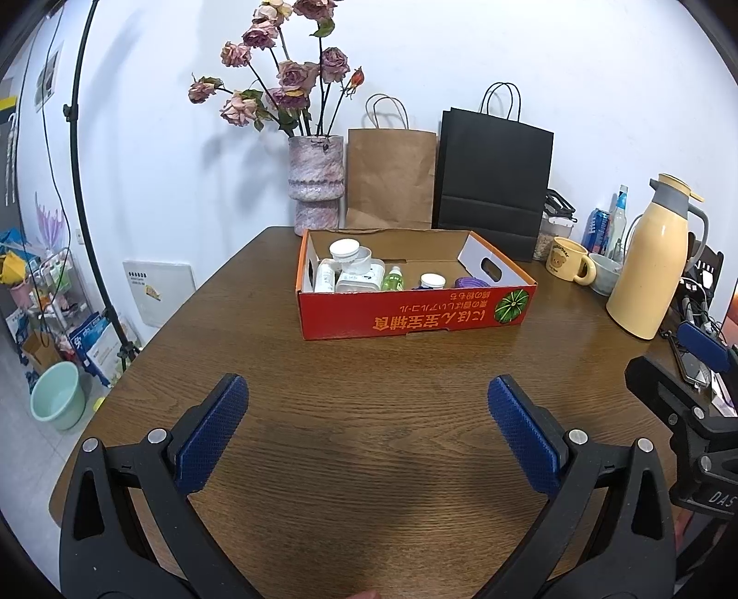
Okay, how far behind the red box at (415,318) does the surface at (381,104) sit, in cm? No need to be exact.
22
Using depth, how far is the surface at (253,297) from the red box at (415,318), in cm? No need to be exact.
25
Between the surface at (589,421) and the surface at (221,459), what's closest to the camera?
surface at (221,459)
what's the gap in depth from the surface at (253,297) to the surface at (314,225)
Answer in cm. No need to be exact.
21
